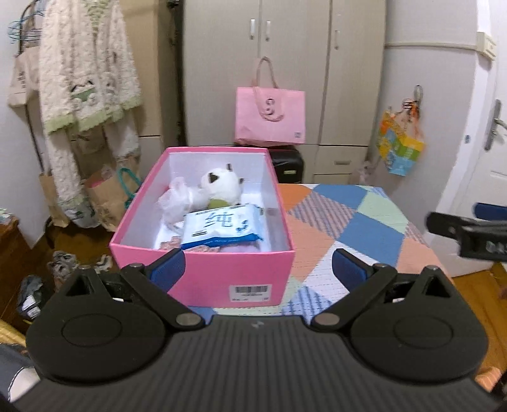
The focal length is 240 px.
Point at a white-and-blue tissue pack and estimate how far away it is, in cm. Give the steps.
Position in the image: (223, 230)
Edges: (183, 232), (263, 221)
Apparent size = √((263 − 183)² + (232 − 221)²) = 81 px
Physical size ≈ 12.2 cm
Depth = focal length × physical size / apparent size = 240 × 12.2 / 81 = 36.1 cm
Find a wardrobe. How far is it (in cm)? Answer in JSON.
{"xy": [285, 63], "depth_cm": 99.4}
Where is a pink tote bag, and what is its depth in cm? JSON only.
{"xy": [269, 116], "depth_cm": 101.2}
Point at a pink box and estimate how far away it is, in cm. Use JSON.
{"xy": [222, 279], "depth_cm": 25.0}
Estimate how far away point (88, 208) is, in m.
1.008
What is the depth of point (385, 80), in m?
1.067
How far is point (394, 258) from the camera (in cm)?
36.8
